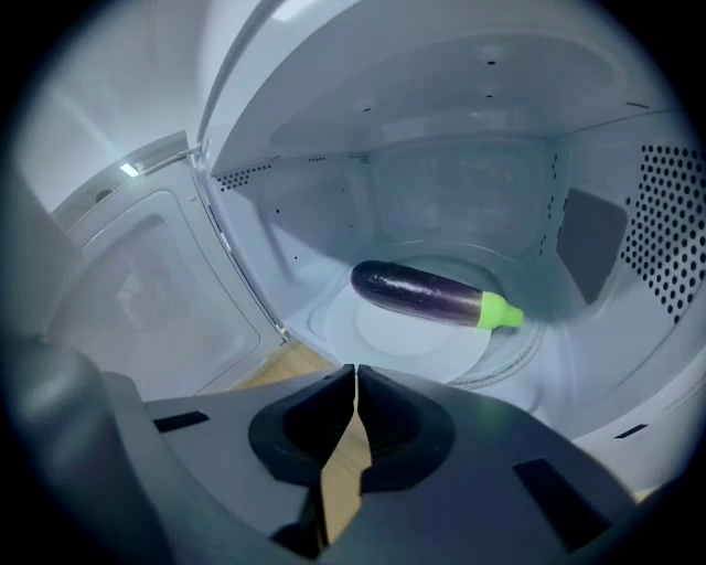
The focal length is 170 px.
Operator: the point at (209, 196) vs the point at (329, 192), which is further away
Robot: point at (329, 192)
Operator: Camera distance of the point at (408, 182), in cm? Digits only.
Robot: 24.7
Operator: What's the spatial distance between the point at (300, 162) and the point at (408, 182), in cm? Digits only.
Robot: 17.3
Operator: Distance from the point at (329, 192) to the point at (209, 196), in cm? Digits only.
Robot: 15.9
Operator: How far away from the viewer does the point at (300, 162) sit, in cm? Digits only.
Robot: 17.3
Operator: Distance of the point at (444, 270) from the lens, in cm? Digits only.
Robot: 22.7
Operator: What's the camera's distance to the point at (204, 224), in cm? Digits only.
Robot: 11.9
